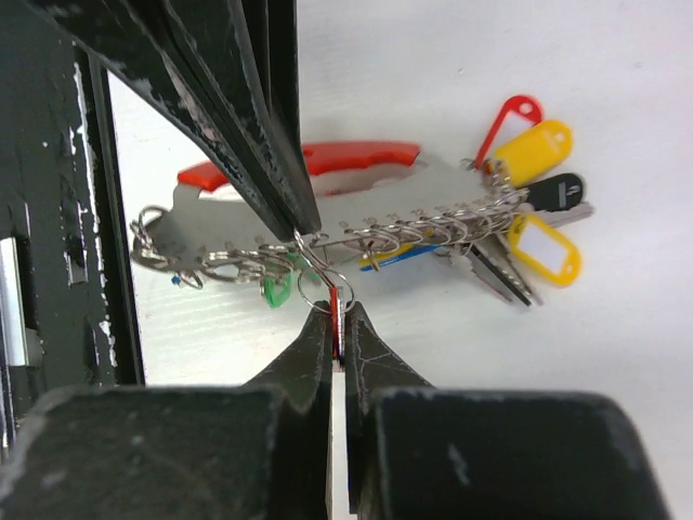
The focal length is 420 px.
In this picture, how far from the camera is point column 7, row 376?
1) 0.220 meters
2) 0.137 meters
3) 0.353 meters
1
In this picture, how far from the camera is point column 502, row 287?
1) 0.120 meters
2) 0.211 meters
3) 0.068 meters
2
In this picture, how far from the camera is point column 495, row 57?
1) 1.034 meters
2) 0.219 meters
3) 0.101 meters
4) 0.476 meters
2
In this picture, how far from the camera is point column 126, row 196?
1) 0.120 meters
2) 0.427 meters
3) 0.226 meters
3
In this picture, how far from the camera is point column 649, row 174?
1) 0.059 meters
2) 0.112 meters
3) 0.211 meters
3
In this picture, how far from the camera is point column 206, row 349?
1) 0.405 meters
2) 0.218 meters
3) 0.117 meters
2
